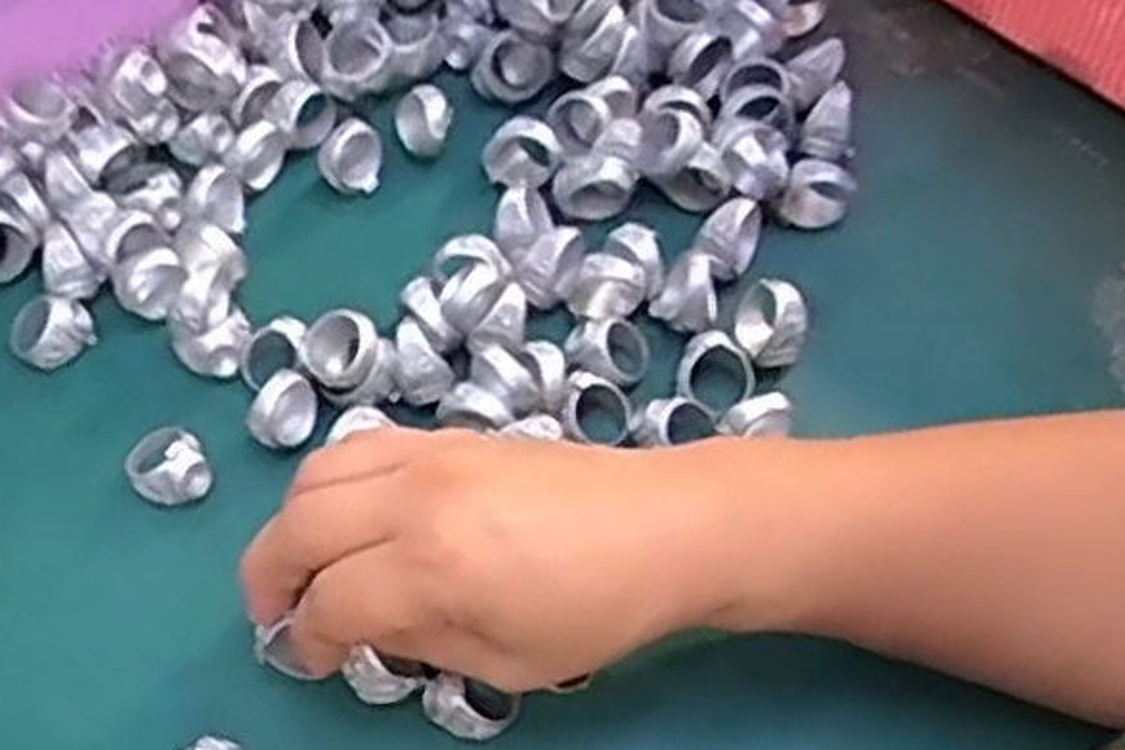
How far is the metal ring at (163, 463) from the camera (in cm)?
43.9
